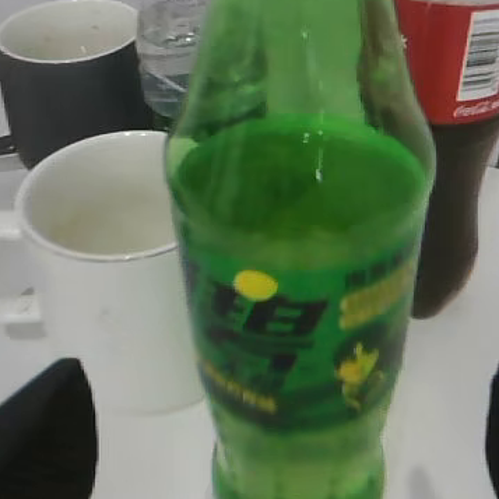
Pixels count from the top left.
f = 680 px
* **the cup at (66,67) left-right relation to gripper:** left
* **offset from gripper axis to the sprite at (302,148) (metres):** right 0.002 and up 0.038
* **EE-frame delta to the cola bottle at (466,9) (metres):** right 0.062, up 0.056 and forward 0.154
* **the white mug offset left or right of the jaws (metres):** left 0.087
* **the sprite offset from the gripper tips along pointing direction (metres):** 0.034
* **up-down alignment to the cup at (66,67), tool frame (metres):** up 0.019
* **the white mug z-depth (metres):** 0.304
